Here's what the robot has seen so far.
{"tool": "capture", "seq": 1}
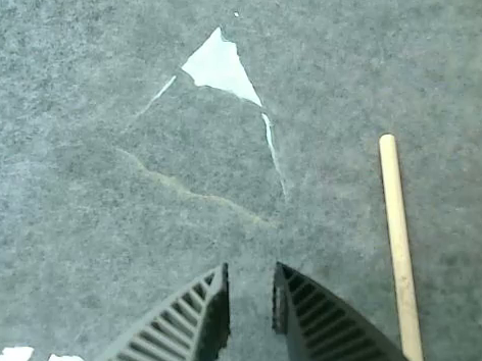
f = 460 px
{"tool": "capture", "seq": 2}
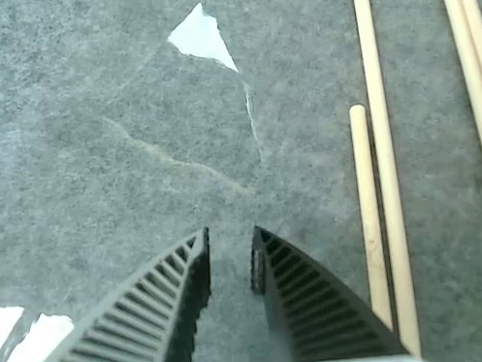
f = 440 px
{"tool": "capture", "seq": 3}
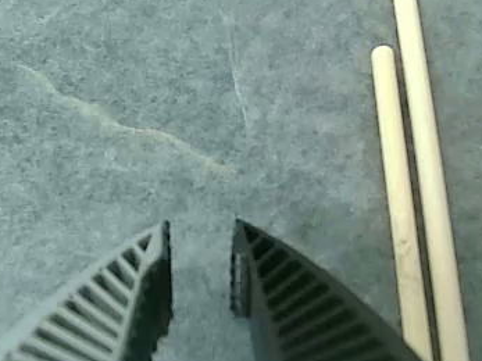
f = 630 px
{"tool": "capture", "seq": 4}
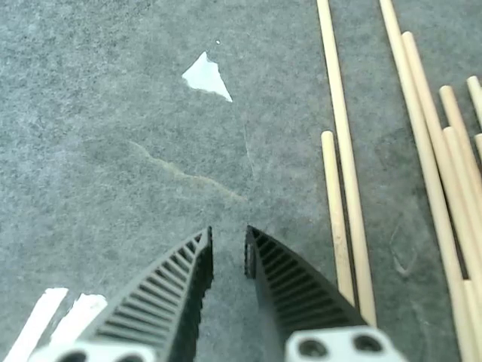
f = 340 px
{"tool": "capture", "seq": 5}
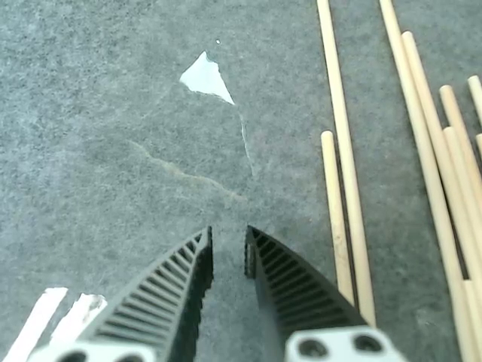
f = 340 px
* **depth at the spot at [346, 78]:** 17.6 centimetres
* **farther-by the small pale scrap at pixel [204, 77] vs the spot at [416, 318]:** 3.5 centimetres
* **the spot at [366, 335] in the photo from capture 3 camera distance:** 9.6 centimetres
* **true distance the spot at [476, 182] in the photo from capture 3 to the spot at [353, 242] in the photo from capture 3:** 3.3 centimetres
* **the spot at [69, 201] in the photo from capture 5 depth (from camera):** 16.3 centimetres
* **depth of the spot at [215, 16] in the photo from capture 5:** 18.9 centimetres
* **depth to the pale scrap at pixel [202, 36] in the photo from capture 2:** 17.1 centimetres
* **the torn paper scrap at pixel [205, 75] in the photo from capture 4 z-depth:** 17.9 centimetres
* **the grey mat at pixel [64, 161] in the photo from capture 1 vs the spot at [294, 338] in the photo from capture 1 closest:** the spot at [294, 338] in the photo from capture 1
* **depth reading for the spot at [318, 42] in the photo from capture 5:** 18.2 centimetres
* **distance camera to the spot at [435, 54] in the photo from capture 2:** 16.4 centimetres
